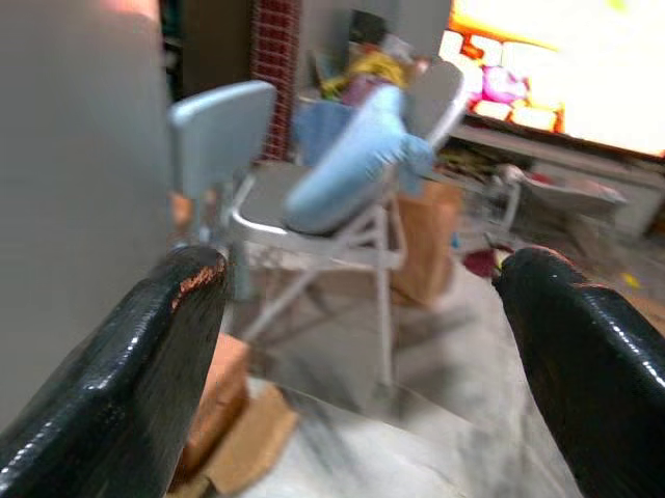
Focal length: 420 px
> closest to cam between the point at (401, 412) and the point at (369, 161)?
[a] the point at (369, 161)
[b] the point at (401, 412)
a
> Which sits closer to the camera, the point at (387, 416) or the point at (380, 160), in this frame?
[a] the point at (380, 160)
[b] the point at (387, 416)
a
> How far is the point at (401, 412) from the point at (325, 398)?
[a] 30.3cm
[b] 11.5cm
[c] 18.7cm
c
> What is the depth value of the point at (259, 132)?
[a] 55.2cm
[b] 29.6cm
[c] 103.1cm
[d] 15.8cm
c
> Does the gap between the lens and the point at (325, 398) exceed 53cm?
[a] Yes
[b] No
a
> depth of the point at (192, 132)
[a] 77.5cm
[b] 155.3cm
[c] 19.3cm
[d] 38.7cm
a
